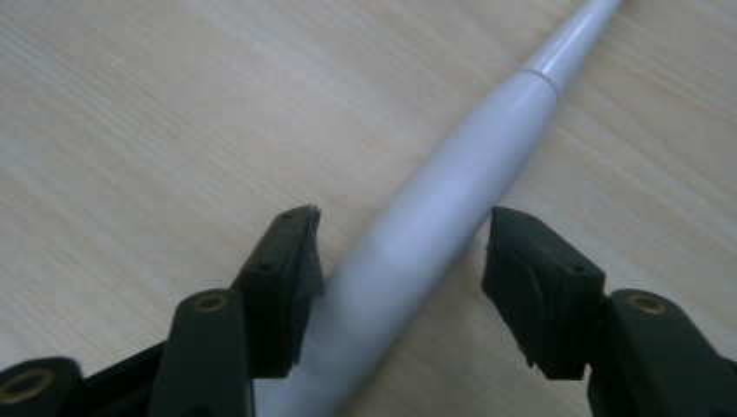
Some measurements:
Q: Report the depth value at the surface at x=343, y=306.
(1) 721 millimetres (2) 359 millimetres (3) 89 millimetres (4) 179 millimetres
A: (3) 89 millimetres
Q: Report the depth value at the long white tube at x=451, y=197.
(1) 110 millimetres (2) 60 millimetres
A: (1) 110 millimetres
Q: Report the depth value at the surface at x=614, y=379.
(1) 95 millimetres (2) 39 millimetres (3) 148 millimetres (4) 61 millimetres
A: (4) 61 millimetres
Q: Report the depth value at the surface at x=551, y=264.
(1) 35 millimetres (2) 144 millimetres (3) 71 millimetres
A: (3) 71 millimetres
Q: Report the depth value at the surface at x=407, y=346.
(1) 66 millimetres (2) 211 millimetres (3) 118 millimetres
A: (3) 118 millimetres
